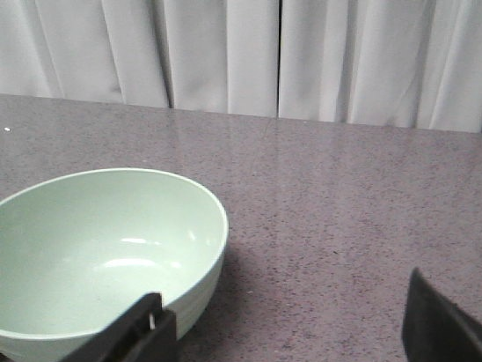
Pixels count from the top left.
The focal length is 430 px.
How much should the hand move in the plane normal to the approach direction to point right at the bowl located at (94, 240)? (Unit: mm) left 182 mm, then down 110 mm
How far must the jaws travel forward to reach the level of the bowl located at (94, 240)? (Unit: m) roughly 0.279 m
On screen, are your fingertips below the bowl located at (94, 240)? yes
